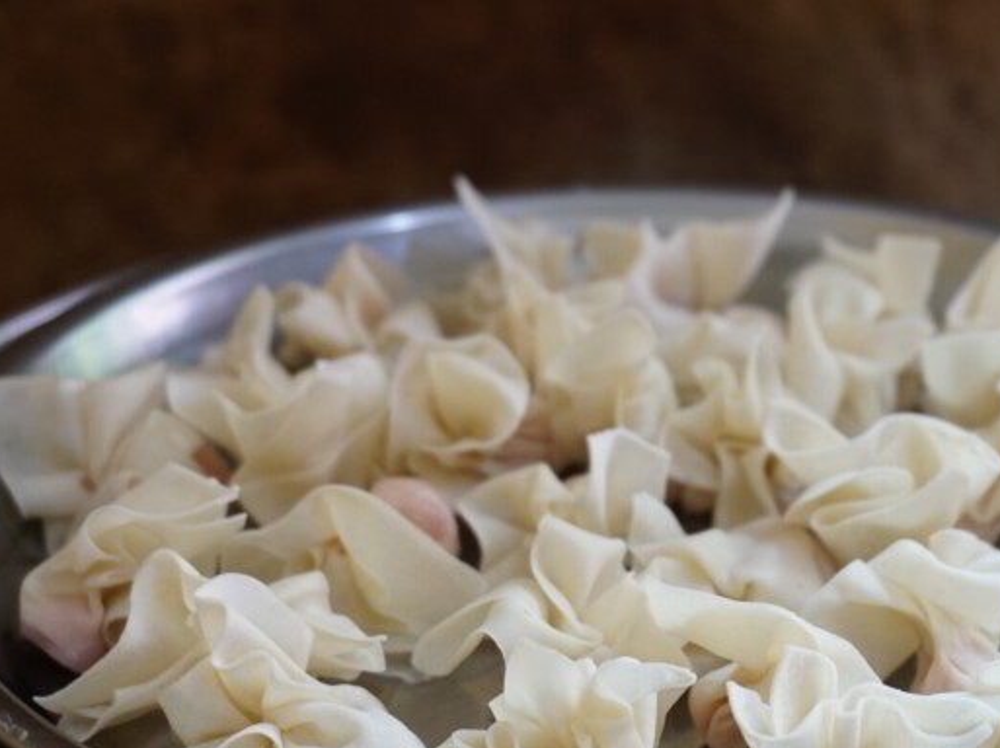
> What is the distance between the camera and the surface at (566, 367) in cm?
55.1
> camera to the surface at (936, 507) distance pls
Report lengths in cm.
50.2
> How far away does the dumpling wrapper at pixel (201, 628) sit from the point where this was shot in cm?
45.9
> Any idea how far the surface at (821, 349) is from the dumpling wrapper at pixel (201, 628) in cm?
15.5
